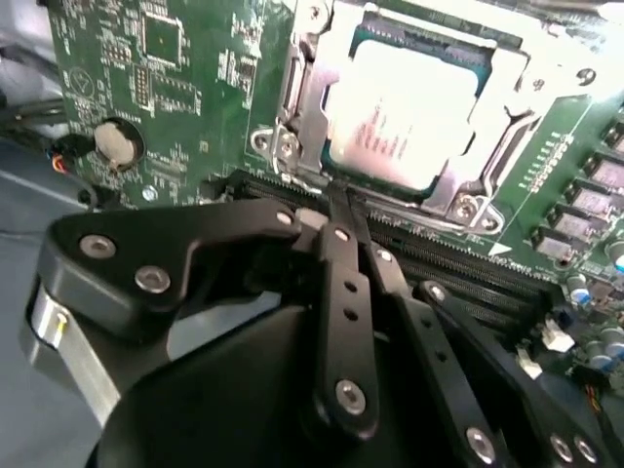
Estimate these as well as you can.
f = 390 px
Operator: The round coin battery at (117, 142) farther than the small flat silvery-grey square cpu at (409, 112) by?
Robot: 4 centimeters.
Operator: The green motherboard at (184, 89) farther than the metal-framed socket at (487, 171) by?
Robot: 2 centimeters.
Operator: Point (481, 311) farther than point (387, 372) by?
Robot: 8 centimeters.
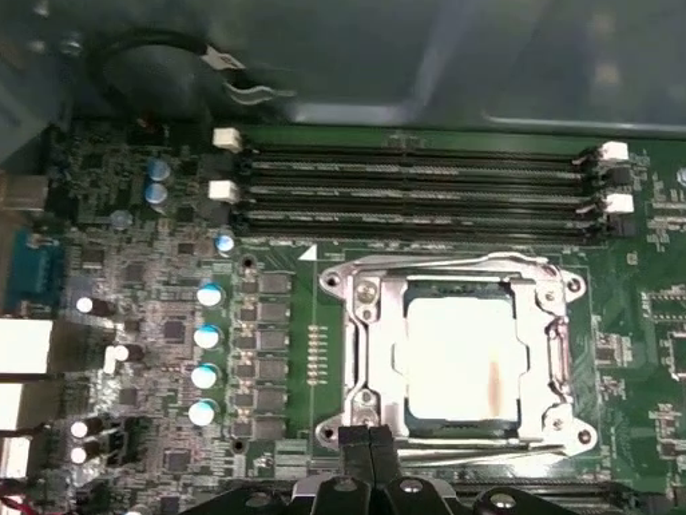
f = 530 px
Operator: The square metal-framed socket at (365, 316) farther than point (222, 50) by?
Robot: 3 centimeters.
